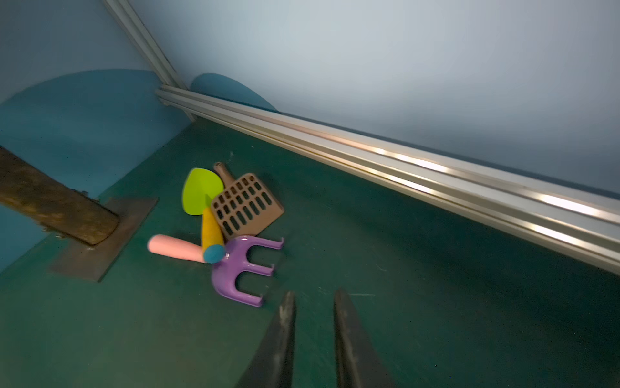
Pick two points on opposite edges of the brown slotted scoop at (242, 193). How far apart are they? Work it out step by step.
Actual span ~ 8.3 cm
Edges: (215, 216), (259, 180)
Apparent span = sqrt((259 - 215)**2 + (216 - 180)**2) = 57 px
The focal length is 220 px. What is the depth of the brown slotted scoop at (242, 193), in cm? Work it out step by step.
Distance from the camera = focal length * actual span / apparent span = 220 * 8.3 / 57 = 32.0 cm
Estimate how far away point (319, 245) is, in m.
0.27
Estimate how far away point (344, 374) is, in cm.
7.1
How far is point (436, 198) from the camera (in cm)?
20.4
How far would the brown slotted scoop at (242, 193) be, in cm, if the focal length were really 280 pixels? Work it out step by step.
Distance from the camera = focal length * actual span / apparent span = 280 * 8.3 / 57 = 40.8 cm
